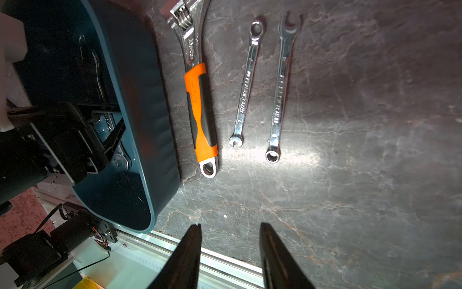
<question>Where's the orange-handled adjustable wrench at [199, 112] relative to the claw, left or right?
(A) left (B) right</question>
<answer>(A) left</answer>
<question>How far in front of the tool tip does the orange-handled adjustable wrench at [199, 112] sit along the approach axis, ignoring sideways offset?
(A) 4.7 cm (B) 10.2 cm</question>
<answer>(B) 10.2 cm</answer>
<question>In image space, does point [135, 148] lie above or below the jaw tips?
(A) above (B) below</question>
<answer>(A) above</answer>
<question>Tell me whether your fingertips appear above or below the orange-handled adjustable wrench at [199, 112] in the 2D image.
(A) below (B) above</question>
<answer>(A) below</answer>
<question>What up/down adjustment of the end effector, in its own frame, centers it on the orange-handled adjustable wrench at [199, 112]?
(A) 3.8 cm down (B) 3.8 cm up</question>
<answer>(B) 3.8 cm up</answer>
